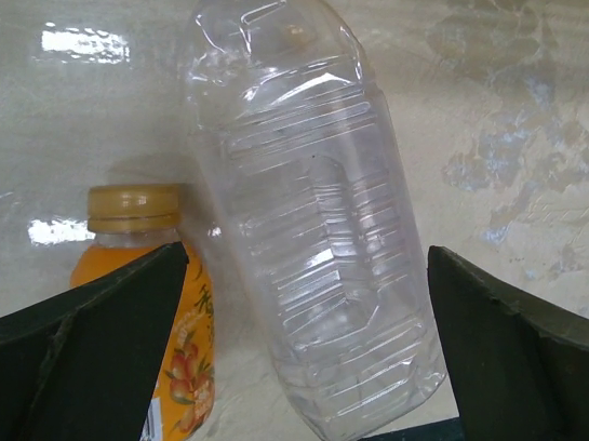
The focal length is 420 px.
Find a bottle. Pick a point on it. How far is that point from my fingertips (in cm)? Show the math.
Where the fingertips would meet: at (304, 254), depth ≈ 14.8 cm
Bottle: at (293, 138), depth ≈ 15.9 cm
Ahead = object depth - fingertip depth = 15.9 - 14.8 = 1.1 cm
Right of the fingertips ≈ -0.5 cm
Down from the fingertips ≈ -4.2 cm
Distance = √(ahead² + right² + down²) = √(1.1² + (-0.5)² + (-4.2)²) = 4.4 cm
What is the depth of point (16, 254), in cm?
20.6
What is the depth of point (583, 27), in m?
0.281
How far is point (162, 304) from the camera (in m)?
0.128
